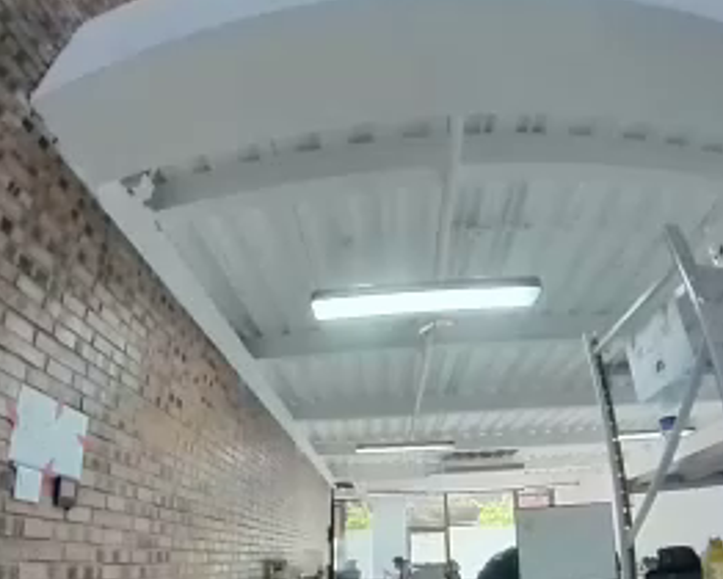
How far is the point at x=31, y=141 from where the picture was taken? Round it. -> Roughly 1.1 m from the viewpoint.
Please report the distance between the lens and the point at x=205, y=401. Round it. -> Somewhere near 2.1 m.
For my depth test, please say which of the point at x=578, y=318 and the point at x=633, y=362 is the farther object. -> The point at x=578, y=318 is deeper.
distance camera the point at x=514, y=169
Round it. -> 1.8 m.
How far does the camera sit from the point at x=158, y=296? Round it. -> Maybe 1.8 m.
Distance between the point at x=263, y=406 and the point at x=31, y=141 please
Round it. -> It's about 2.5 m.
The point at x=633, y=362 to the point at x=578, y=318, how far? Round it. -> Somewhere around 2.0 m.
